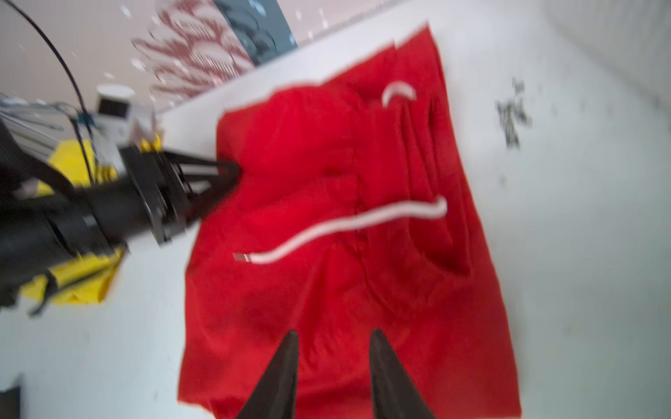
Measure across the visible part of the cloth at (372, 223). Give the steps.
Real span ≈ 27.3 cm
Opposite edges: (201, 224), (480, 223)
Apparent span = √((480 - 201)² + (224 - 223)²) = 279 px
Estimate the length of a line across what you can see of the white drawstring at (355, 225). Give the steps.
Real span ≈ 18.8 cm
Opposite edges: (235, 258), (446, 202)
Apparent span = √((446 - 235)² + (258 - 202)²) = 218 px
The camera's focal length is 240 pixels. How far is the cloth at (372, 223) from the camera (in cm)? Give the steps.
Depth = focal length × real span / apparent span = 240 × 27.3 / 279 = 23.5 cm
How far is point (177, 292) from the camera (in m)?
0.28
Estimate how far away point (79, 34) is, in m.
0.38
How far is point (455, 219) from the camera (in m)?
0.17
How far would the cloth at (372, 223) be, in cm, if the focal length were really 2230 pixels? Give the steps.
Depth = focal length × real span / apparent span = 2230 × 27.3 / 279 = 218.2 cm
